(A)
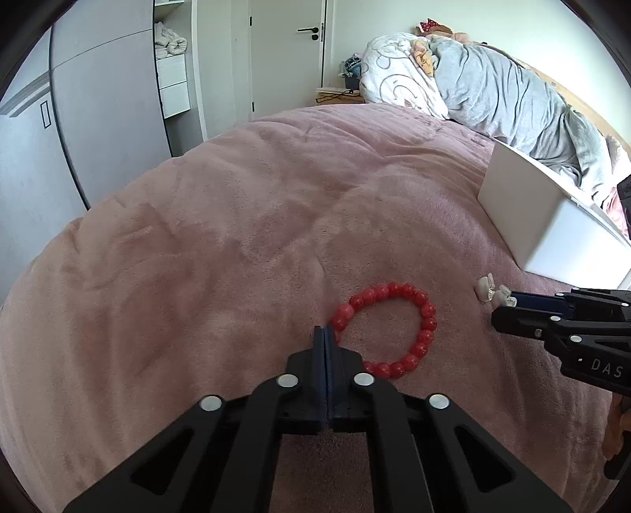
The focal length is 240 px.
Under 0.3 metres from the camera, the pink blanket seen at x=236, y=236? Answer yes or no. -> yes
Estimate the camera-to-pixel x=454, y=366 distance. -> That's 0.126 metres.
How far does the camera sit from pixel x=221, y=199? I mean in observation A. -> The depth is 0.195 metres.
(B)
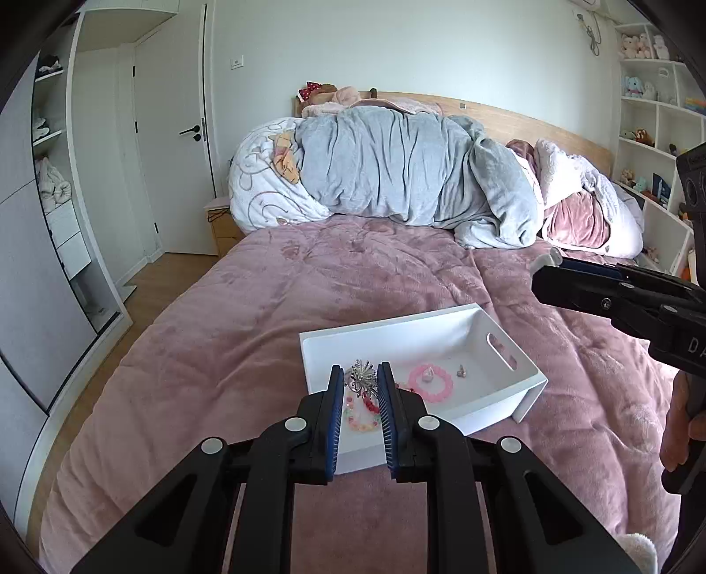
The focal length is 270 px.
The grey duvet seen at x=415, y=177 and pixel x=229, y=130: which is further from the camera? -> Pixel x=229, y=130 is farther.
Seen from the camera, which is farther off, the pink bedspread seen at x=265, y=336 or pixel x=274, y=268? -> pixel x=274, y=268
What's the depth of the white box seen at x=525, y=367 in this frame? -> Somewhere near 0.316 metres.
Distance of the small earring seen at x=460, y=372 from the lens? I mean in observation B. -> I'd estimate 0.419 metres.
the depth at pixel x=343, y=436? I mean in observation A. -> 0.094 metres from the camera.
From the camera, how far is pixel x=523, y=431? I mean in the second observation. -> The depth is 0.313 metres.
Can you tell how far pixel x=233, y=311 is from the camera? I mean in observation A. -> It's 0.135 metres away.
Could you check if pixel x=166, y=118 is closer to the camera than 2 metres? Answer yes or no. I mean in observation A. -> yes
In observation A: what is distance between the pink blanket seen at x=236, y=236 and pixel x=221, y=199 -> Looks like 0.049 metres.
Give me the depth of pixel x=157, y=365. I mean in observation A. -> I'd estimate 0.105 metres.
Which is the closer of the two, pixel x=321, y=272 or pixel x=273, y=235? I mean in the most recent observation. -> Pixel x=321, y=272 is closest.
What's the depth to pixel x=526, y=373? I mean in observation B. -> Somewhere near 0.315 metres.
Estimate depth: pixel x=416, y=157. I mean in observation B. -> Roughly 0.772 metres.
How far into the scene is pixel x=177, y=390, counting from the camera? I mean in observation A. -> I'd estimate 0.099 metres.
